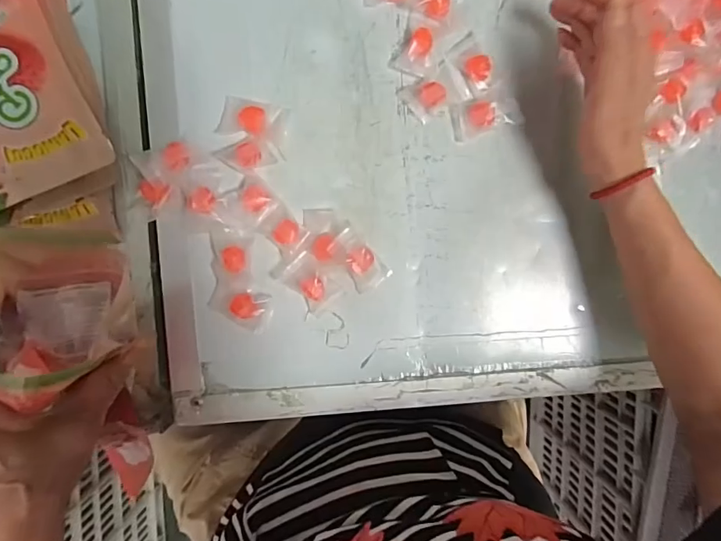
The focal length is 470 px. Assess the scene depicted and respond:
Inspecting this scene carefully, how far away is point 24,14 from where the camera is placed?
1.161 ft

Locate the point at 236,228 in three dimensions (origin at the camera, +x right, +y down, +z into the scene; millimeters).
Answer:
(-101, -34, 390)

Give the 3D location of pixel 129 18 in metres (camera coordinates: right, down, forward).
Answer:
(-0.186, -0.204, 0.392)

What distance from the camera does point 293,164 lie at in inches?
15.40

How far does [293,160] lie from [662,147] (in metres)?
0.32

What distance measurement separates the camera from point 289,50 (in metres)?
0.39

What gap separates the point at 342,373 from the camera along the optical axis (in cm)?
40.0

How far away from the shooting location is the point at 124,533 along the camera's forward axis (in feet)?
3.20

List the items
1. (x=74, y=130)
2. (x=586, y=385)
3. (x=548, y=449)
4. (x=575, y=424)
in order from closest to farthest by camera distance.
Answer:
(x=74, y=130) < (x=586, y=385) < (x=575, y=424) < (x=548, y=449)

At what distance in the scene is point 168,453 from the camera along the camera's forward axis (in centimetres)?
53.4

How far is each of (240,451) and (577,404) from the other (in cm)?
69.8

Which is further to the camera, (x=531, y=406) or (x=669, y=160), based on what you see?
(x=531, y=406)

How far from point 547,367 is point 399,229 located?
7.07 inches

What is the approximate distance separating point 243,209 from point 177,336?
12.0cm

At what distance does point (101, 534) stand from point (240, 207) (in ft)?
2.70

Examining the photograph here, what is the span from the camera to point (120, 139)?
39.2 cm

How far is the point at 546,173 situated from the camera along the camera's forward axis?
404 mm

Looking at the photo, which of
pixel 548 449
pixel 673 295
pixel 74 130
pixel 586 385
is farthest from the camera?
pixel 548 449

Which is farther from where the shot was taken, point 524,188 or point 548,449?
point 548,449

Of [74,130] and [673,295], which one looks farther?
[74,130]

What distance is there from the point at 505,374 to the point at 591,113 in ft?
0.72

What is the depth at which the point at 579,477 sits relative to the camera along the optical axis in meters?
0.90

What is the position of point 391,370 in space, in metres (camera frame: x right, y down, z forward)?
(0.028, 0.086, 0.401)
